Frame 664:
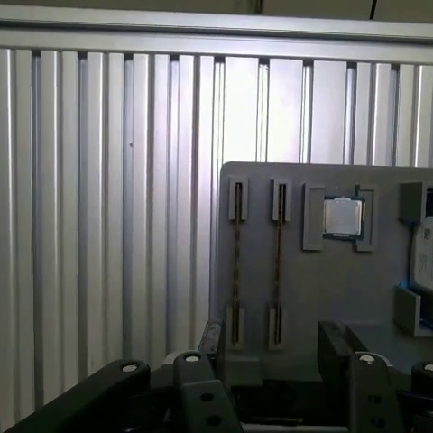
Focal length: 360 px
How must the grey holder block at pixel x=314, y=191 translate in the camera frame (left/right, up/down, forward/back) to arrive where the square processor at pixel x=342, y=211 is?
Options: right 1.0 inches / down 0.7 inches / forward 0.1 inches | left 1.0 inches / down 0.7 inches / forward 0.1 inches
right 1.0 inches / down 0.7 inches / forward 0.1 inches
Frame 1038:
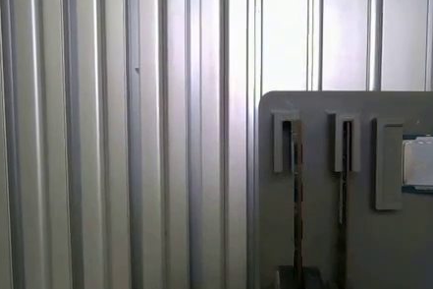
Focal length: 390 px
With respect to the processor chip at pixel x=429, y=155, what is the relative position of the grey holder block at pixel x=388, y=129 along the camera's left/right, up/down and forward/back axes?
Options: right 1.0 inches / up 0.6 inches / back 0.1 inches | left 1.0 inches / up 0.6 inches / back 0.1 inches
left 1.0 inches / up 0.6 inches / back 0.1 inches
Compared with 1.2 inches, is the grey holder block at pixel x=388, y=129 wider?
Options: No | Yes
No
